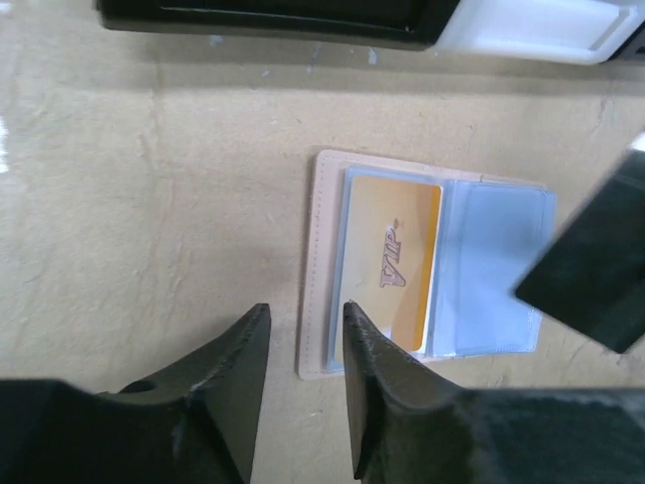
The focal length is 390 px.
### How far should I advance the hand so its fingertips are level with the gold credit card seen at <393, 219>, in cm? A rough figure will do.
about 6 cm

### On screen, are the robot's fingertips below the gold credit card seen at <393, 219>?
yes

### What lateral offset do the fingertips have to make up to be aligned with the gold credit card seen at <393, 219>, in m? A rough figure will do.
right by 0.04 m

